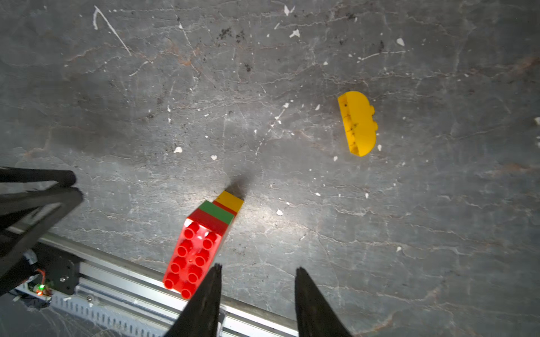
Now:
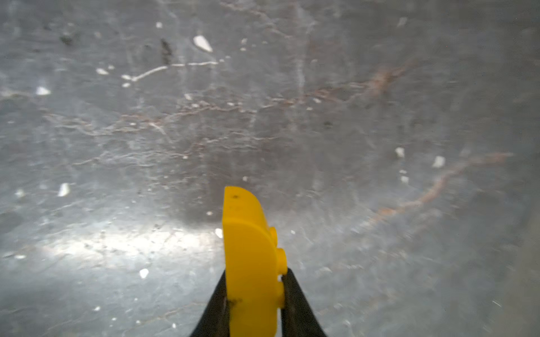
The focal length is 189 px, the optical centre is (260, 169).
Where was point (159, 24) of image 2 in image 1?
[381, 33]
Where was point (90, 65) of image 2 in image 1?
[346, 52]
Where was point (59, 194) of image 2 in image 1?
[316, 109]
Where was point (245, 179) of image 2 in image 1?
[404, 118]
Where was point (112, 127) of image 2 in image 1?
[346, 81]
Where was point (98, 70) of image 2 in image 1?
[349, 55]
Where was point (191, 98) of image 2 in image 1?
[386, 69]
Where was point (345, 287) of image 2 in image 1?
[460, 219]
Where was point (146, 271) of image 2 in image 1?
[337, 158]
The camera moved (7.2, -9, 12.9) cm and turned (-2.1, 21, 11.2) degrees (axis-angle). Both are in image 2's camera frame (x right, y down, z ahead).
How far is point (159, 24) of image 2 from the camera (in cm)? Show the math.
In image 1: (381, 33)
Lens distortion: small, but non-square pixels can throw off triangulation
Estimated depth ≈ 9.4 cm
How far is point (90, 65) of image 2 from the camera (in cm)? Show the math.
In image 1: (346, 52)
Lens distortion: small, but non-square pixels can throw off triangulation
Estimated depth ≈ 9.0 cm
